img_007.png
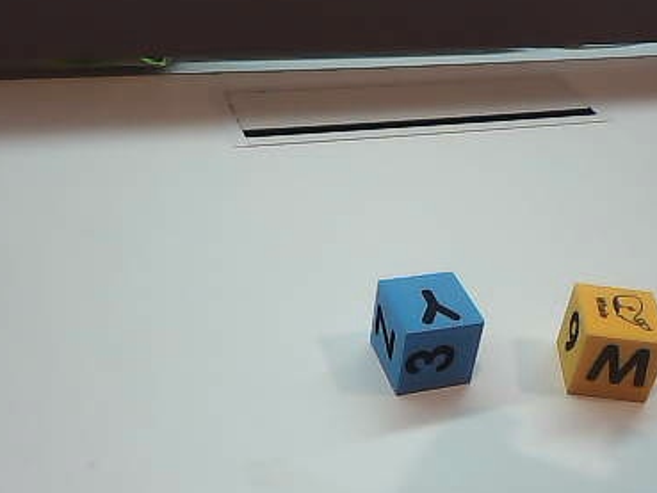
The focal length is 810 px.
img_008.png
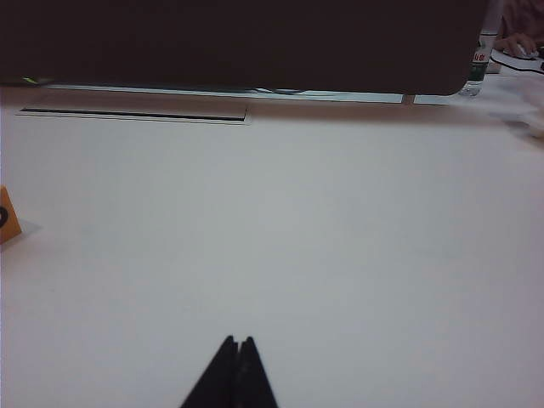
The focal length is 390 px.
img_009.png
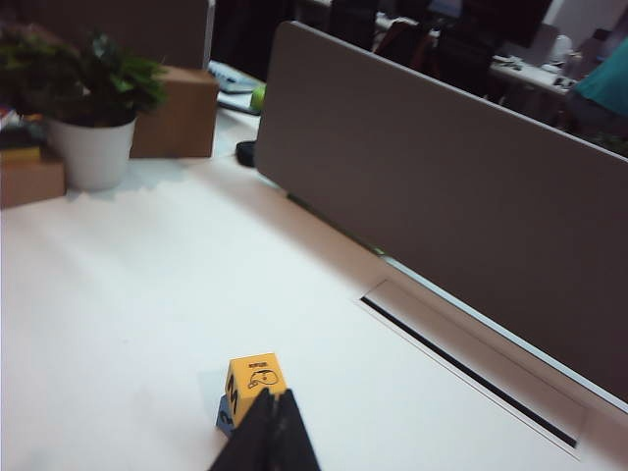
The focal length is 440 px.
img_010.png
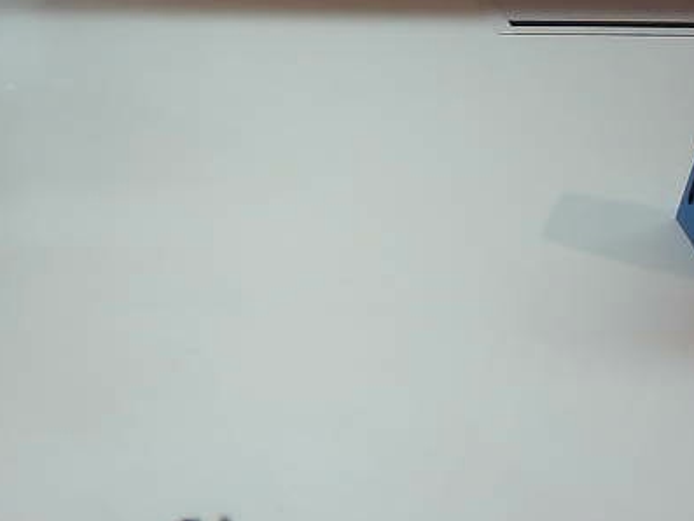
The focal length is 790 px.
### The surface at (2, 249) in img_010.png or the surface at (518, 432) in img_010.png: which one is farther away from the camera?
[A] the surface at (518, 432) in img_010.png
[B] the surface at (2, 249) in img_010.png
B

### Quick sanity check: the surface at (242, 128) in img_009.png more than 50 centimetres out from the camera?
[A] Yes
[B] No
A

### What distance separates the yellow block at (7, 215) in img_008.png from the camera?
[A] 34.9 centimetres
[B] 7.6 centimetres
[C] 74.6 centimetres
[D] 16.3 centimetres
A

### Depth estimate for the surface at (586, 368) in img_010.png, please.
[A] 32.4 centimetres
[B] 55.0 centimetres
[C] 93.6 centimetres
A

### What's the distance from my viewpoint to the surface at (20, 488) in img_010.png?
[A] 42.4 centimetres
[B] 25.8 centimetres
B

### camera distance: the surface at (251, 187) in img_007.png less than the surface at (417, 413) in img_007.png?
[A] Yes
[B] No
B

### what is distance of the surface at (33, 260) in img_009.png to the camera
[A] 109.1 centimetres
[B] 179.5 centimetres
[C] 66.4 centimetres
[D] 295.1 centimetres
C

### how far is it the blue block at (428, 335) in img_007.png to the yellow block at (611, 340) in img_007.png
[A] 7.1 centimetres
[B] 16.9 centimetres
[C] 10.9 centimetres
C

